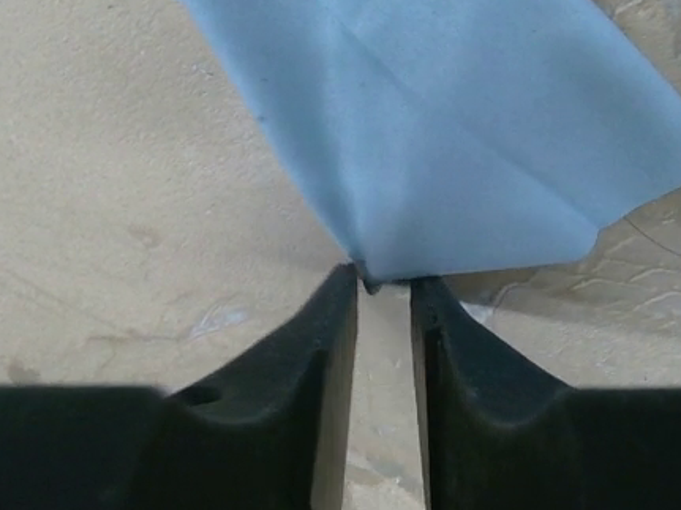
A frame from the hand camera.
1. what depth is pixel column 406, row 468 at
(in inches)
7.5 in
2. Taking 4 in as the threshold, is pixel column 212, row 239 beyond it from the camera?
yes
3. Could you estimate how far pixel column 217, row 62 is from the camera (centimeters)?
13.8 cm
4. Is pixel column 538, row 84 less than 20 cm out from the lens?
yes
